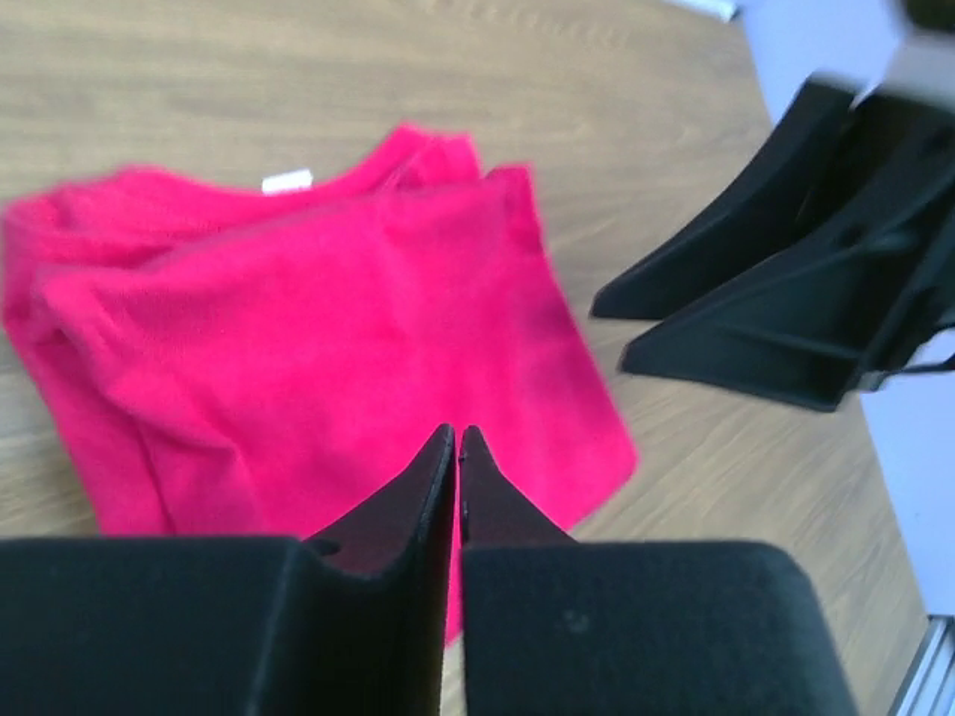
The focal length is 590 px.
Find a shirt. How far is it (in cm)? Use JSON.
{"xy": [299, 342], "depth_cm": 23.5}
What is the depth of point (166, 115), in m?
0.240
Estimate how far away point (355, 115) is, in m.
0.300
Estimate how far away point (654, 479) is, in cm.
39.2
